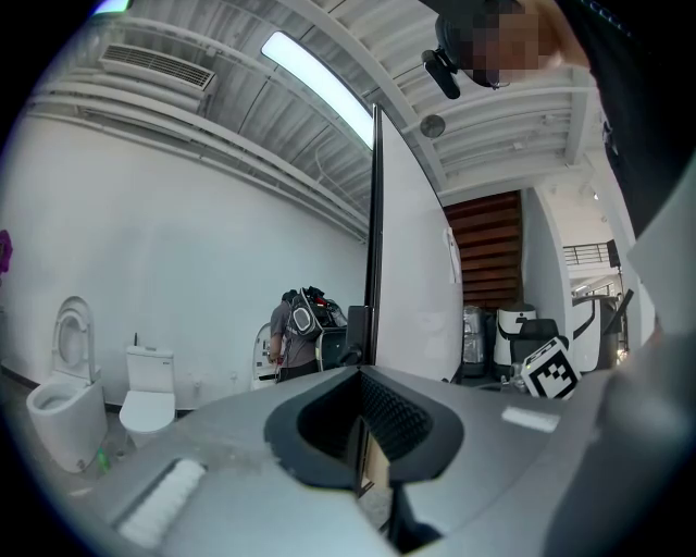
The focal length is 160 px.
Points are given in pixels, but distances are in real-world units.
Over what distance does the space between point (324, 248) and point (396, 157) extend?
2.20 m

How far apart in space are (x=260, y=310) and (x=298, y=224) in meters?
1.25

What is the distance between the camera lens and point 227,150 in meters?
1.25

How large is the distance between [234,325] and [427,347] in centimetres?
176.7

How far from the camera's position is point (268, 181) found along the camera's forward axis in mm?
1746

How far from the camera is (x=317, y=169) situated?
6.059ft

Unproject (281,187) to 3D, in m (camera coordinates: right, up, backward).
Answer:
(-0.892, 1.188, -1.853)

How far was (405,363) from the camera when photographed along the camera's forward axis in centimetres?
27.3

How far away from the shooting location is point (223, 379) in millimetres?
1245

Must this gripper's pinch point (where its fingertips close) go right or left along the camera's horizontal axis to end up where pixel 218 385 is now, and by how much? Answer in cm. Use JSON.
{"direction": "left", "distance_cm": 131.1}

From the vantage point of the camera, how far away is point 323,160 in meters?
1.72

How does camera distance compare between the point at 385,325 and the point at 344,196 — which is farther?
the point at 344,196

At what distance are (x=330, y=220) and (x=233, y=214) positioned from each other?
1472 millimetres

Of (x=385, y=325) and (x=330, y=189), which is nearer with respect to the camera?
(x=385, y=325)

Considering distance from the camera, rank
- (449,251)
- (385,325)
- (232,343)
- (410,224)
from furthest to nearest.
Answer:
(232,343)
(449,251)
(410,224)
(385,325)

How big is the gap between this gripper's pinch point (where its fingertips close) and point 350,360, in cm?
7.7

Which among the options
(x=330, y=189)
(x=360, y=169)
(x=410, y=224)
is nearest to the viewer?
(x=410, y=224)

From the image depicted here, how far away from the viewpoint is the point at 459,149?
122.1cm

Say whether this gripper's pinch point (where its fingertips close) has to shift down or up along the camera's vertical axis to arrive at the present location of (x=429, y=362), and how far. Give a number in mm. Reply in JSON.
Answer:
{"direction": "down", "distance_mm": 166}

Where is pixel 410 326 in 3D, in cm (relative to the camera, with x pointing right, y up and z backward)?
(11.5, -9.0, -29.9)

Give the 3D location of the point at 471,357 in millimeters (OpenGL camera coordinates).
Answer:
(1853, -1189, -2051)

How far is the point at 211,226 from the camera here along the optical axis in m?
1.36

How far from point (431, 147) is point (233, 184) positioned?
85.96 inches

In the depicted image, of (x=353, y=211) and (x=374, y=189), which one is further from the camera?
(x=353, y=211)

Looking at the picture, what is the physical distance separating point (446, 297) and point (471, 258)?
234.5cm

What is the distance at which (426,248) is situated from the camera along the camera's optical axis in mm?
429

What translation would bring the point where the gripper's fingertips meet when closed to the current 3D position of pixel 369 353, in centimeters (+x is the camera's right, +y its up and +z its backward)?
(1.5, -3.6, -8.1)
